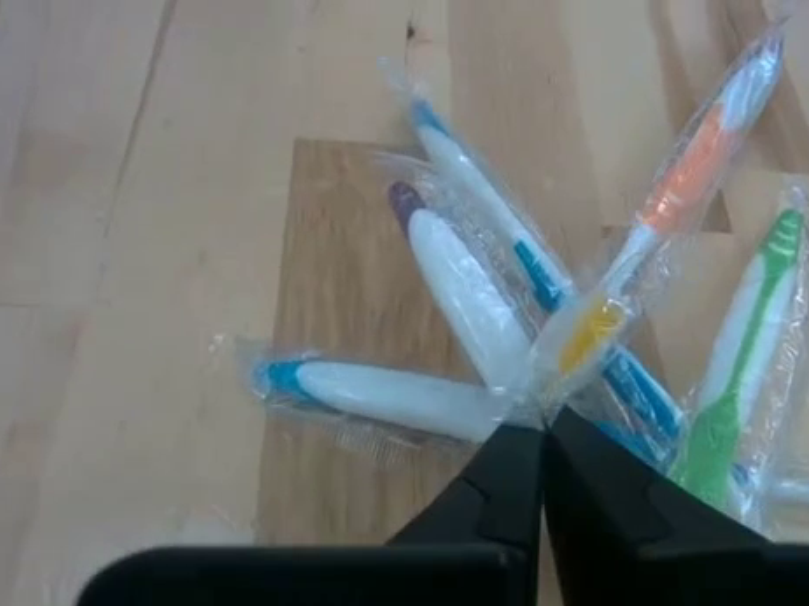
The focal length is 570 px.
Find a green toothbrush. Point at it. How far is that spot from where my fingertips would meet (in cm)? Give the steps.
Where the fingertips would meet: at (544, 420), depth ≈ 11.0 cm
Green toothbrush: at (746, 342), depth ≈ 14.0 cm
Ahead = object depth - fingertip depth = 14.0 - 11.0 = 3.0 cm
Right of the fingertips ≈ 5.3 cm
Down from the fingertips ≈ -1.4 cm
Straight-line distance = sqrt(ahead^2 + right^2 + down^2) = sqrt(3.0^2 + 5.3^2 + (-1.4)^2) = 6.2 cm
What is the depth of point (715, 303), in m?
0.164
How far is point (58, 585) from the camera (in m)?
0.110
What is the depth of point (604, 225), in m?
0.170
